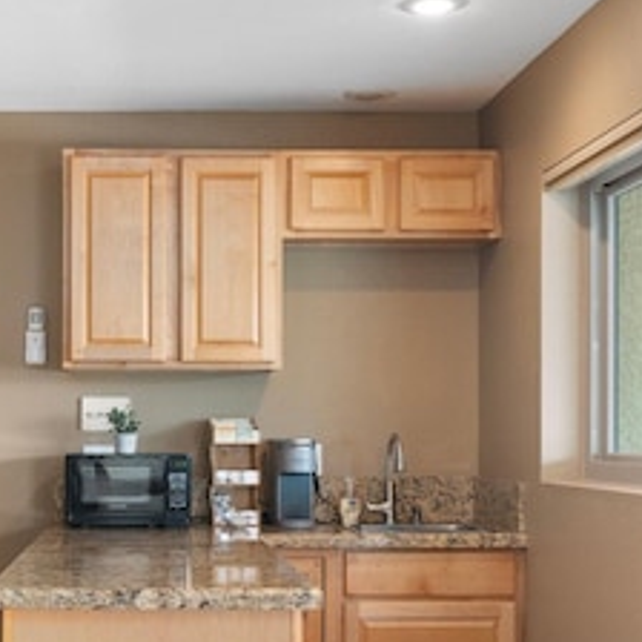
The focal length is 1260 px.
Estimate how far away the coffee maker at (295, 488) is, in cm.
441.0
